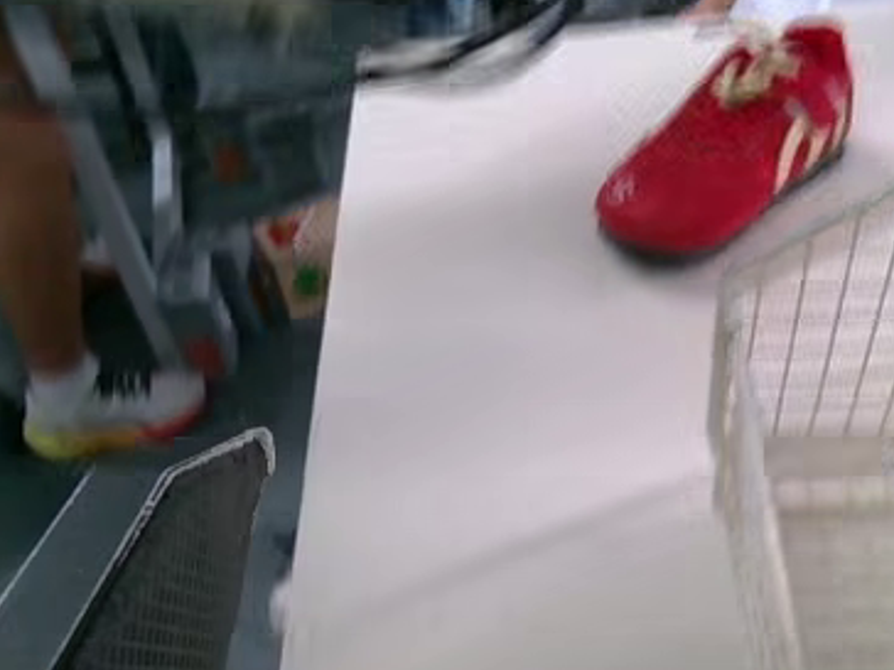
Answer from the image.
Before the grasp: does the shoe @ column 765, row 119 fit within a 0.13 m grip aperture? Yes
